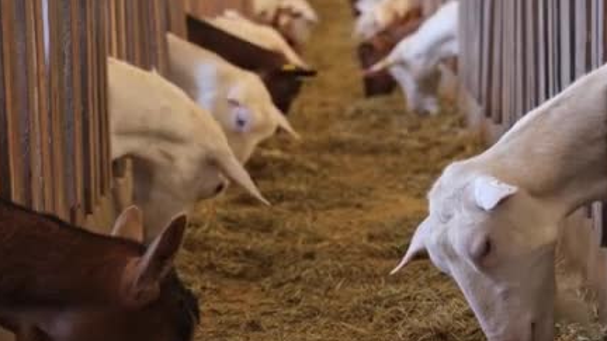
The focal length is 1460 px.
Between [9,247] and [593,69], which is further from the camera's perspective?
[593,69]

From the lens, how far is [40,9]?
5.50 metres

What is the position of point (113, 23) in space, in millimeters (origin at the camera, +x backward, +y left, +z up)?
(-7408, 959, 743)

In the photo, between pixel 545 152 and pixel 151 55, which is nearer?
pixel 545 152

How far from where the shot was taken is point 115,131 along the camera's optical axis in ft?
22.9

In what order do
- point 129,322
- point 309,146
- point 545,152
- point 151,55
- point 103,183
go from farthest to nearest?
point 309,146 → point 151,55 → point 103,183 → point 545,152 → point 129,322

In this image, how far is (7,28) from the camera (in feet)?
16.3

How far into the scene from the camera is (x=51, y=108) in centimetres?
566

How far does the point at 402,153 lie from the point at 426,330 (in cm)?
483

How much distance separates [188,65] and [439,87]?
15.1ft

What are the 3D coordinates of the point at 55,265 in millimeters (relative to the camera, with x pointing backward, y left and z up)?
(-4118, 696, -268)

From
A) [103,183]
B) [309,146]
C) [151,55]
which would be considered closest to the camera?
[103,183]

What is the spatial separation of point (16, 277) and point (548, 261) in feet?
6.04

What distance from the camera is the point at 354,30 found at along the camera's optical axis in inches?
801

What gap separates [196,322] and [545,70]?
3403 millimetres

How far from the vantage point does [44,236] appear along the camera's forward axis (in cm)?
422

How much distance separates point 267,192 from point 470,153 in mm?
1642

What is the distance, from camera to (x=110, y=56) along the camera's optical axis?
736 centimetres

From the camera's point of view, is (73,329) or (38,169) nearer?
(73,329)

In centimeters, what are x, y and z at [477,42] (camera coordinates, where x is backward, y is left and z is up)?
(-1007, -119, 88)

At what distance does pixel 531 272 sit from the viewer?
4.93 meters

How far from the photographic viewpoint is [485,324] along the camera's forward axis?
195 inches

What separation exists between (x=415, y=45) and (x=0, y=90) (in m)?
7.73
